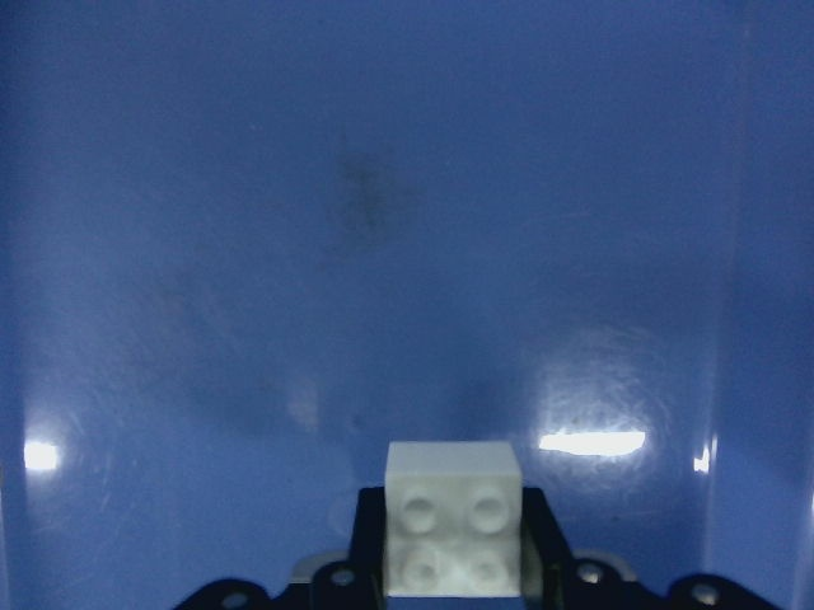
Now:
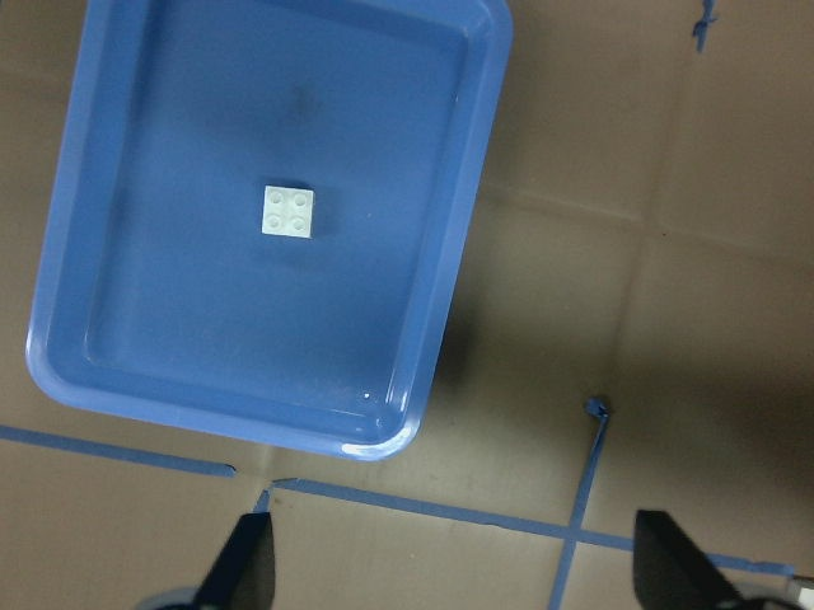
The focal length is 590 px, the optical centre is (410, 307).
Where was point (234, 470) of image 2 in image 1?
out of view
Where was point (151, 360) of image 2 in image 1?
out of view
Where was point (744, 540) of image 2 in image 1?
out of view
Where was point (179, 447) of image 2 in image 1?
out of view
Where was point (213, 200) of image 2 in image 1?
[229, 467]
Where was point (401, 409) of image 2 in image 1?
out of view
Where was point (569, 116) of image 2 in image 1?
out of view
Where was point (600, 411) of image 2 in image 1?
out of view
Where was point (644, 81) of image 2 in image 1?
out of view
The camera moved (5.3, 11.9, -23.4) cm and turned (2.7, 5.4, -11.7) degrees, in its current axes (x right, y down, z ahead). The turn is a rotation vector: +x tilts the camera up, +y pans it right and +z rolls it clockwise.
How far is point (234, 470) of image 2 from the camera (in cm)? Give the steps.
In image 1: out of view, so can't triangulate
Depth ~ 43.1 cm
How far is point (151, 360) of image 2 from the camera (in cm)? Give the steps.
In image 1: out of view, so can't triangulate
Depth ~ 41.6 cm
